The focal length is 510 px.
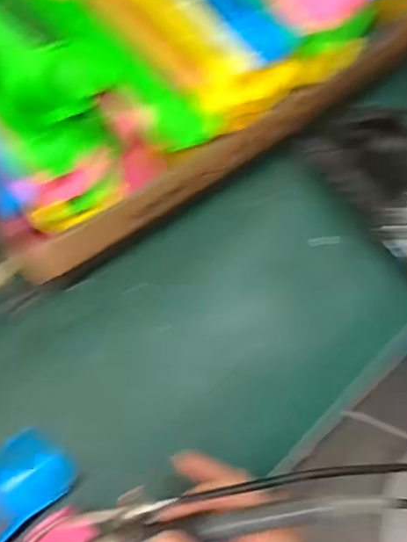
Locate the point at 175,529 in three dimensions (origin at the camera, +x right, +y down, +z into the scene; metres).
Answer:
(-0.015, 0.138, 0.263)

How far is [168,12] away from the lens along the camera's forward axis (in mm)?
367

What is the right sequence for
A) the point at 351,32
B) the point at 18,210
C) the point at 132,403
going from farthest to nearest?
1. the point at 132,403
2. the point at 351,32
3. the point at 18,210

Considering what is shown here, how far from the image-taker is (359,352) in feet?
1.485

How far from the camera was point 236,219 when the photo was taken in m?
0.444

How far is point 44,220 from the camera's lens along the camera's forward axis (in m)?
0.333

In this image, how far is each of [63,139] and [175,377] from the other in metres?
0.224

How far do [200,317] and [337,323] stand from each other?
0.400 ft

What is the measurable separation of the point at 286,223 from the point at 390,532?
866 mm

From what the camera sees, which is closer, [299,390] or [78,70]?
[78,70]

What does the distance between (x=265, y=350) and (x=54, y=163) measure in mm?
250

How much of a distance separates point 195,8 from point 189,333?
0.252 m

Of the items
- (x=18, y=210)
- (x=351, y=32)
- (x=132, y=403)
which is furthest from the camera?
(x=132, y=403)

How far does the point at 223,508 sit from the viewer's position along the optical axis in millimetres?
269

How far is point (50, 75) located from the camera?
0.318 m

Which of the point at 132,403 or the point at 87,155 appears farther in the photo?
the point at 132,403

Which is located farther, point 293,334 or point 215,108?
point 293,334

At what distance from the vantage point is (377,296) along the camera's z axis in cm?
44.5

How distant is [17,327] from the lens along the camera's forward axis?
1.277 feet

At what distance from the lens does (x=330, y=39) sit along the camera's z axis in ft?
1.225

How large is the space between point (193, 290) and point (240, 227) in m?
0.068

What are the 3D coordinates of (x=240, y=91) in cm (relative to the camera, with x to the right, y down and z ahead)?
(2.5, -12.4, 36.6)

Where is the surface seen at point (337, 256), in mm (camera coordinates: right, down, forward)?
(115, -11, 449)
